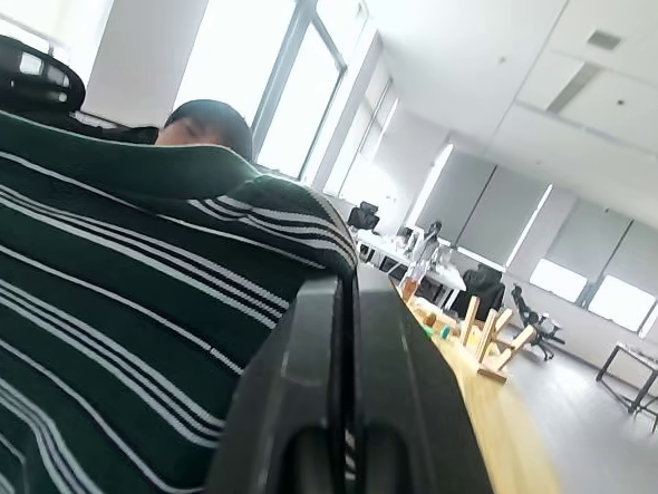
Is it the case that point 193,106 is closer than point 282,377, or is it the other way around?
point 282,377

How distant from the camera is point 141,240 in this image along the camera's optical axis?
0.13m

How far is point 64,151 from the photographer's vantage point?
0.15m

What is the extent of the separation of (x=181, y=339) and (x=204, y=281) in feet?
0.08

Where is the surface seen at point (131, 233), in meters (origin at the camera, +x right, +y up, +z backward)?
(-0.077, 0.005, -0.136)

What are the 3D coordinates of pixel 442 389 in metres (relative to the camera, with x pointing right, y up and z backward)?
(0.020, -0.026, -0.059)

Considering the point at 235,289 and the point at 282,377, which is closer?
the point at 282,377

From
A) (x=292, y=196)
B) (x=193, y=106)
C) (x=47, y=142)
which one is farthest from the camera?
(x=193, y=106)

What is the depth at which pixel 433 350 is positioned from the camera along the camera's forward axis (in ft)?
0.21

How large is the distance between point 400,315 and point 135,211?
11.5cm

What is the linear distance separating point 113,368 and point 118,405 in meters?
0.01

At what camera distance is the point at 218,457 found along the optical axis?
0.05 metres

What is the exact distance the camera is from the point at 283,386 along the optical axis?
6.0 centimetres

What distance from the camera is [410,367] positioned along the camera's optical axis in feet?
0.20

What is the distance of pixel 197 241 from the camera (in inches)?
4.82

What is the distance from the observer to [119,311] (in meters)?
0.13

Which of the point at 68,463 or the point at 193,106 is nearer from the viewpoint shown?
the point at 68,463

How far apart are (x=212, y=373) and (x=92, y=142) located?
4.13 inches

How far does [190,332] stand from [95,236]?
0.06 meters

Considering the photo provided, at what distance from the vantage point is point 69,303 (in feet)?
0.47

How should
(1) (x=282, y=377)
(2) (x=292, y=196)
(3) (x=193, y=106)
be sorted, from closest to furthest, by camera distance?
(1) (x=282, y=377) < (2) (x=292, y=196) < (3) (x=193, y=106)

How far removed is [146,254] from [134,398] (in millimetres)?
54

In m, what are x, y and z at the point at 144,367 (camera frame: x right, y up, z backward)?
(-0.068, -0.045, -0.125)
